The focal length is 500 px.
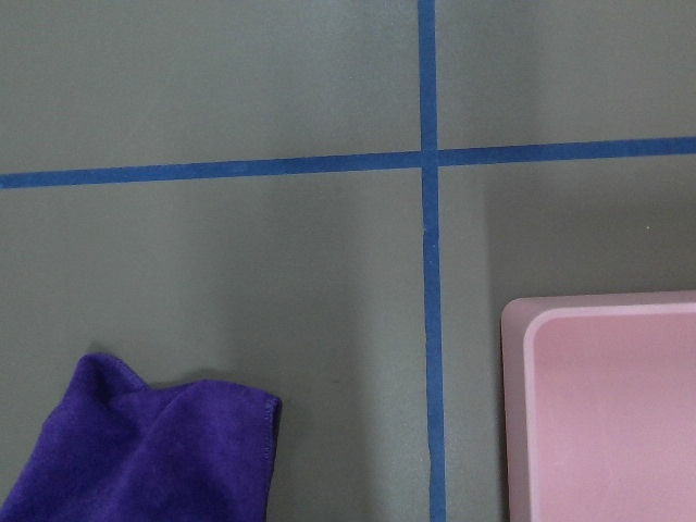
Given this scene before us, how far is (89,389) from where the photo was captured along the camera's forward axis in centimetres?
31.6

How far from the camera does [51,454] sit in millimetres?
294

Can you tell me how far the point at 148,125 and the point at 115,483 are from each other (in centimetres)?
22.3

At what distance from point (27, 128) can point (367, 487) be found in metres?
0.326

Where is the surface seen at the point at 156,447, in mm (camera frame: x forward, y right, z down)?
(304, -117, 114)

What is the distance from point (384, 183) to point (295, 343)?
11.6 cm

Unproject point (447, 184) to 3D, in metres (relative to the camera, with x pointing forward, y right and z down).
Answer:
(0.307, 0.060, -0.046)

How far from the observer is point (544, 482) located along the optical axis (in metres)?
0.302

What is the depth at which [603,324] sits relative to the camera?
0.294 metres

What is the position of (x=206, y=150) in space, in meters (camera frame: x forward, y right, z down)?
(0.322, -0.092, -0.070)

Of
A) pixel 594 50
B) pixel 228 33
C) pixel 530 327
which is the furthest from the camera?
pixel 228 33

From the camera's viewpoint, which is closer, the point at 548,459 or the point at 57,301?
the point at 548,459

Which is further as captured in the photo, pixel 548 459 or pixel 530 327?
pixel 548 459

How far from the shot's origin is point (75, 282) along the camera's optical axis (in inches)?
13.30

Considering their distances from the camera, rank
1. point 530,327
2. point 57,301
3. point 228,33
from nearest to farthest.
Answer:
point 530,327 < point 228,33 < point 57,301

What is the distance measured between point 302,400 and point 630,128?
25.9 centimetres

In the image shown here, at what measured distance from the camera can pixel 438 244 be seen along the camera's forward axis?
1.015 feet

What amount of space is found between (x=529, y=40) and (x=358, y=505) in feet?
1.005

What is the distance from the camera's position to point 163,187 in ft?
1.072

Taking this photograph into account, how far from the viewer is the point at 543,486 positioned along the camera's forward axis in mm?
303

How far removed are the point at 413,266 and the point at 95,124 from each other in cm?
22.7

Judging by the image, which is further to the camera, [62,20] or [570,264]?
[62,20]

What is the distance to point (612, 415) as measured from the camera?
295 mm
